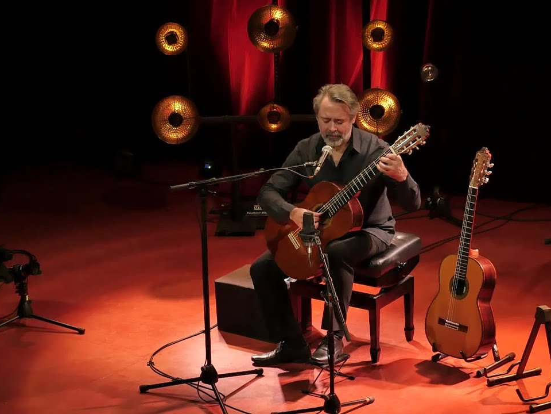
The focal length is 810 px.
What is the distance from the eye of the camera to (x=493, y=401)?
3.88 metres

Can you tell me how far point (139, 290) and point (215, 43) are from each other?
13.4 feet

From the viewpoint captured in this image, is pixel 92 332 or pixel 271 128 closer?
pixel 92 332

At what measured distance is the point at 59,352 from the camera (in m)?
4.69

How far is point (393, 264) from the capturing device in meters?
4.48

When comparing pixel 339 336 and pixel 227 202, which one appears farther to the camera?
pixel 227 202

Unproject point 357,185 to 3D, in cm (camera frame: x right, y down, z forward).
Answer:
(42, -11, 412)

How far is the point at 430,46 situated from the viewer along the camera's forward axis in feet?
25.1

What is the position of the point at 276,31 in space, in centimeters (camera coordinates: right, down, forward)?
(1, -138, 643)

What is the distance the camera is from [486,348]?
13.4ft

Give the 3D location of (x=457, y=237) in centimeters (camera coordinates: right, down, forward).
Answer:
(148, 25, 659)

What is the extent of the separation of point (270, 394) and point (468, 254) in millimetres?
1221

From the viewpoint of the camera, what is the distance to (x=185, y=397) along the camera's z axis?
4.09 meters

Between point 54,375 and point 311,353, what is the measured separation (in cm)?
139

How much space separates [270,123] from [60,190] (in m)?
2.69

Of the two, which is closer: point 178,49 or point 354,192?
point 354,192

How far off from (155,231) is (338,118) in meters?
3.28

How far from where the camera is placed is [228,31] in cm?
856

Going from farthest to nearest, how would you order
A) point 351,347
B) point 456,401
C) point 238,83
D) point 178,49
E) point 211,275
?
point 238,83 → point 178,49 → point 211,275 → point 351,347 → point 456,401

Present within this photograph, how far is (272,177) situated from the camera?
4.60 meters

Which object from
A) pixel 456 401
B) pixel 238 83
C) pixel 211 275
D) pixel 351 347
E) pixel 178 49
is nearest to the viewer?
pixel 456 401

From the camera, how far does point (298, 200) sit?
26.6ft

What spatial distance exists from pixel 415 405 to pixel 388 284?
82 centimetres
